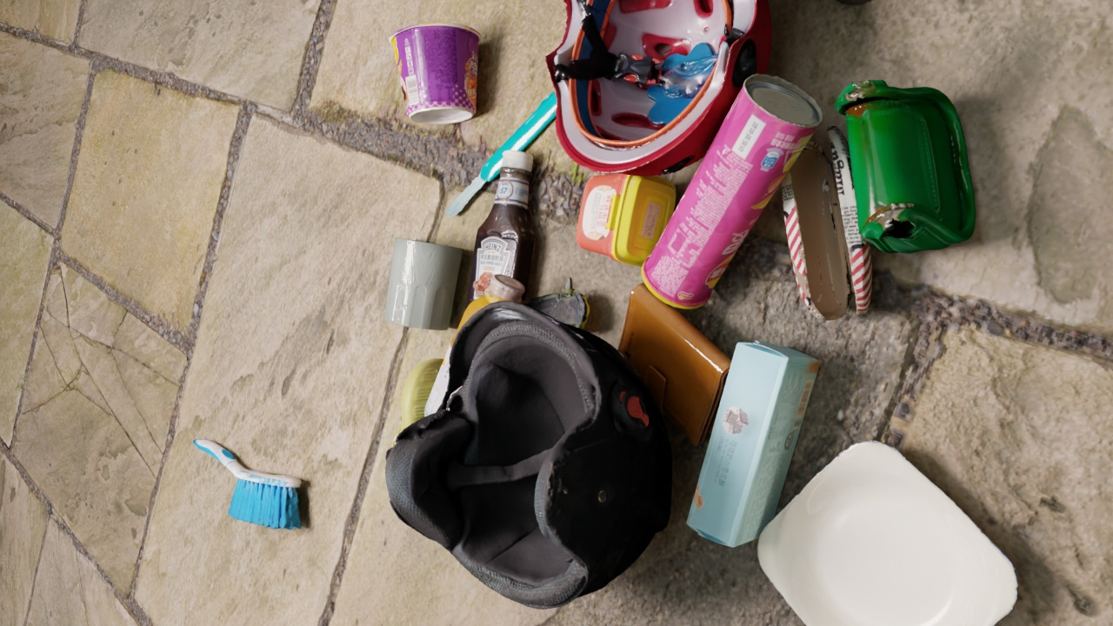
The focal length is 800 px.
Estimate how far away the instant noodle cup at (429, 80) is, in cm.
97.5
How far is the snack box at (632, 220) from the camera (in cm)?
80.6
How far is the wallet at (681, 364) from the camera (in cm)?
76.9
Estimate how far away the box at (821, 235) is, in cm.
67.4
